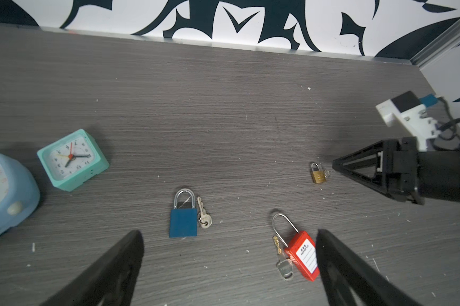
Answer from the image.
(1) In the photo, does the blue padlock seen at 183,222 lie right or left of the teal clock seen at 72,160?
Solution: Right
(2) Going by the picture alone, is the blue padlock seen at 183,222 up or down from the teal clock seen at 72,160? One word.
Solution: Down
